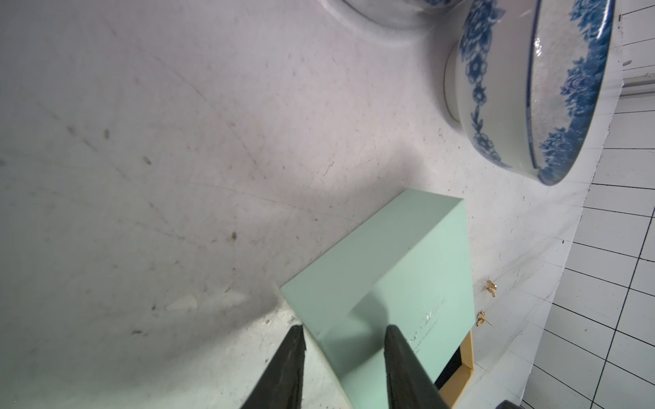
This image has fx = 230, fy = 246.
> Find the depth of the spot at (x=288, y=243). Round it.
0.10 meters or so.
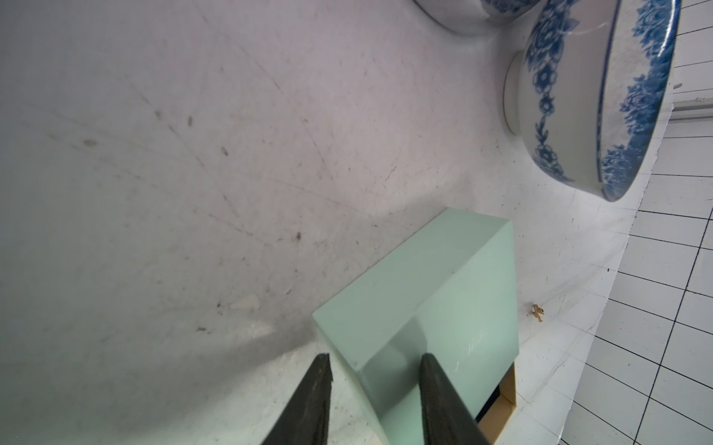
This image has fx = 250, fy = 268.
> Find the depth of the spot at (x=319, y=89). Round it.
0.08 meters or so.
